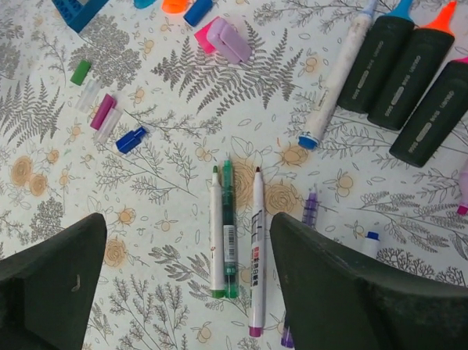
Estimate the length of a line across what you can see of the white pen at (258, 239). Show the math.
Physical size ≈ 12.8 cm
Opposite edges: (256, 337), (260, 173)
Size in pixels = √((260 - 256)² + (337 - 173)²) = 164 px
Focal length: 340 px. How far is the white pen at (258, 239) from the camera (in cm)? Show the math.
Depth = focal length × physical size / size in pixels = 340 × 12.8 / 164 = 26.5 cm
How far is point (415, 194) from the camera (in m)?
0.235
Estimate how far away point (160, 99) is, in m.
0.355
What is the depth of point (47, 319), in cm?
9.0
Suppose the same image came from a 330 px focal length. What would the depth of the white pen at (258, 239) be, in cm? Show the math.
Depth = focal length × physical size / size in pixels = 330 × 12.8 / 164 = 25.8 cm
